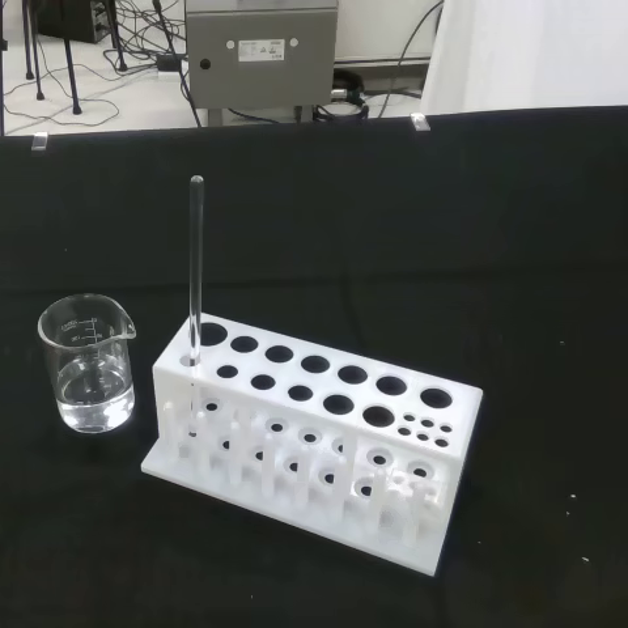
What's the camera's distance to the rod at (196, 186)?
49.1 cm
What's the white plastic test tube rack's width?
13.2 cm
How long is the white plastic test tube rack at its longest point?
22.7 cm
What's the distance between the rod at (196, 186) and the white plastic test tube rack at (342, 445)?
20.8 cm
